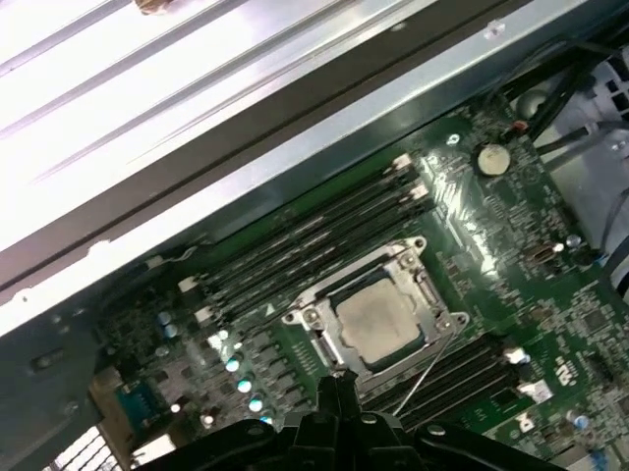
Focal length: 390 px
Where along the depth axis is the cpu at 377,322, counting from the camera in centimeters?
The cpu at 377,322 sits about 24.2 centimeters away.
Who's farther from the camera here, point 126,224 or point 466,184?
Point 466,184 is the more distant one.
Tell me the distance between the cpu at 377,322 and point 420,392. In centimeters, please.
Around 5.4 centimeters, point to point.
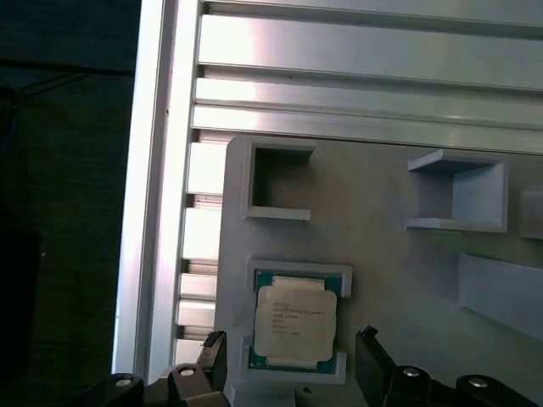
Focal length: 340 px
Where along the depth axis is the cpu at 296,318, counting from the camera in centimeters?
The cpu at 296,318 sits about 18.0 centimeters away.
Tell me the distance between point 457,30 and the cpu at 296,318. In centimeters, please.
Around 20.0 centimeters, point to point.
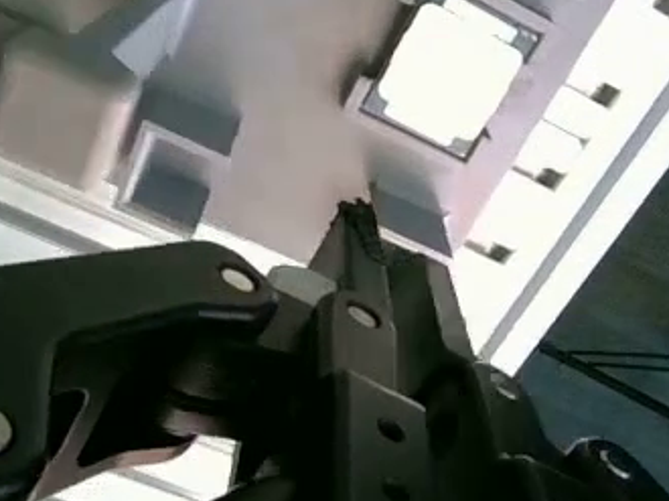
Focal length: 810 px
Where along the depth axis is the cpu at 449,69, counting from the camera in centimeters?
The cpu at 449,69 sits about 30.3 centimeters away.
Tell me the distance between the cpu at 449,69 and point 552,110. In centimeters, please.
Around 5.5 centimeters, point to point.
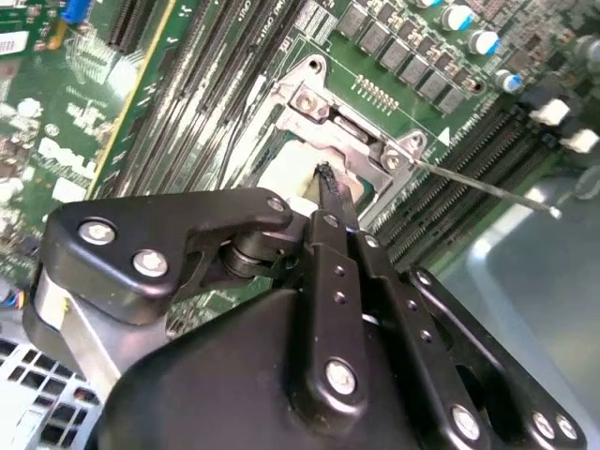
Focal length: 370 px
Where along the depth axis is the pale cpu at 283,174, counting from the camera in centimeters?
The pale cpu at 283,174 sits about 16.9 centimeters away.
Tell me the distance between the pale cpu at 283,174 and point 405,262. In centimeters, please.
Around 8.5 centimeters, point to point.
